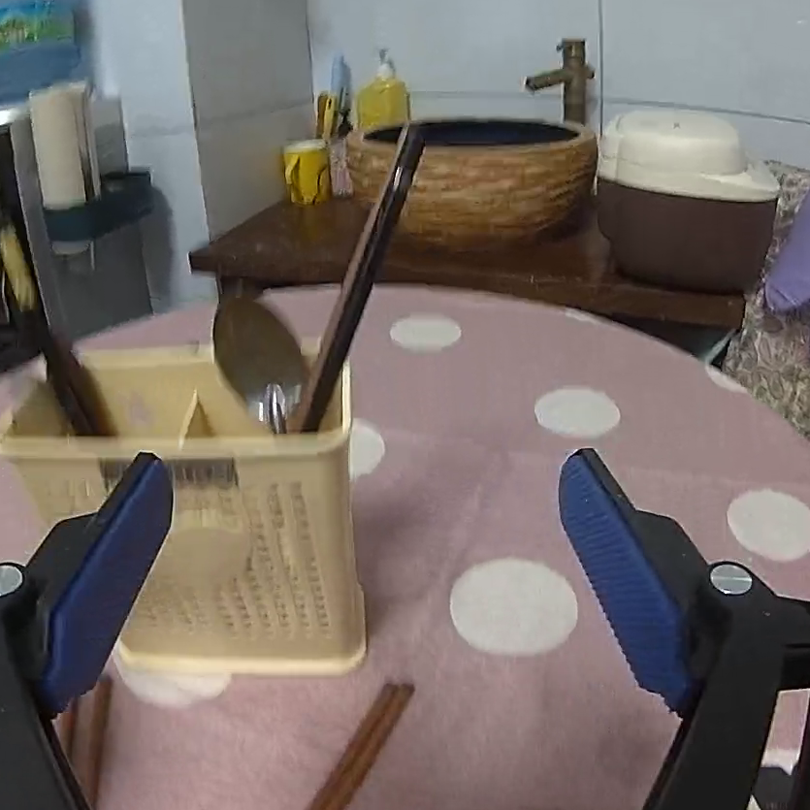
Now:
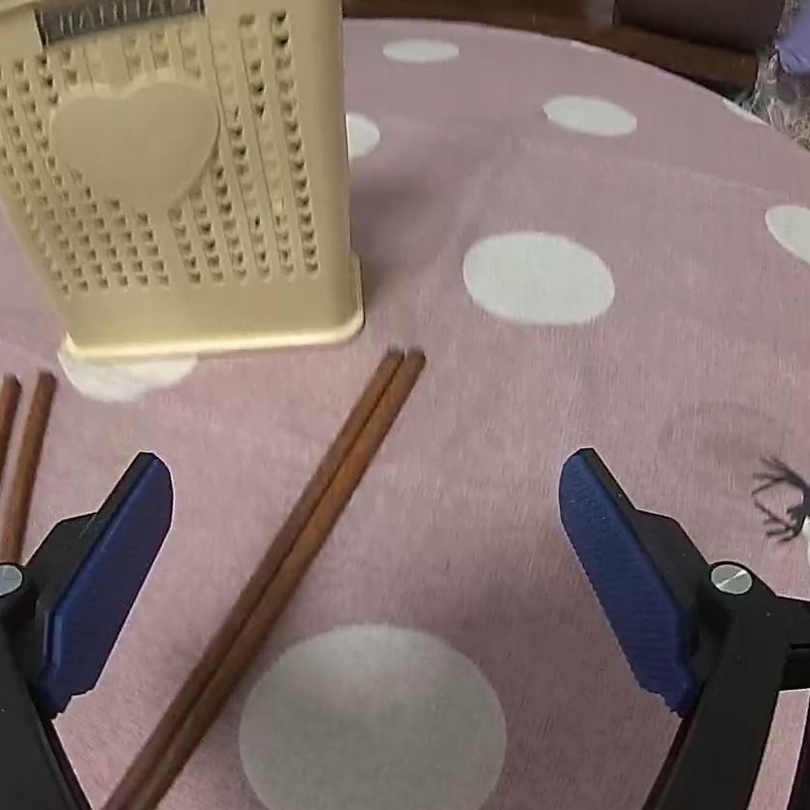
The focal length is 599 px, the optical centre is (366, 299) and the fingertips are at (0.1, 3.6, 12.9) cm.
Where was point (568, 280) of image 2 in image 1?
[539, 609]
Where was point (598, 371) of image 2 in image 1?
[554, 692]
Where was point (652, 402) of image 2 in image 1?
[596, 715]
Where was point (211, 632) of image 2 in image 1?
out of view
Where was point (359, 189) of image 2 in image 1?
[365, 517]
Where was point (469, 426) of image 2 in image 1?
[446, 742]
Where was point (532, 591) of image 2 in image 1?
out of view
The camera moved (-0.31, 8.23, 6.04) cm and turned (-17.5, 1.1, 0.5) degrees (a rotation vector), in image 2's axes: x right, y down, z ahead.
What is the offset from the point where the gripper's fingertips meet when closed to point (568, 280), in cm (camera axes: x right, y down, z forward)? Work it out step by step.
In image 1: (539, 609)
Lens distortion: too large to triangulate
Depth ≈ 26.2 cm
Right of the camera ≈ 9.3 cm
Down from the camera ≈ -0.8 cm
Offset = (right, down, depth) - fingertips = (9.3, -0.8, 26.2) - (0.1, 3.6, 12.9) = (9.2, -4.4, 13.3) cm
Between the fingers? no
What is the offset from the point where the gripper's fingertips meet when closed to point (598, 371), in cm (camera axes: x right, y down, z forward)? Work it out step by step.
In image 1: (554, 692)
Lens distortion: too large to triangulate
Depth ≈ 22.1 cm
Right of the camera ≈ 9.1 cm
Down from the camera ≈ 2.8 cm
Offset = (right, down, depth) - fingertips = (9.1, 2.8, 22.1) - (0.1, 3.6, 12.9) = (9.0, -0.8, 9.2) cm
Between the fingers? no
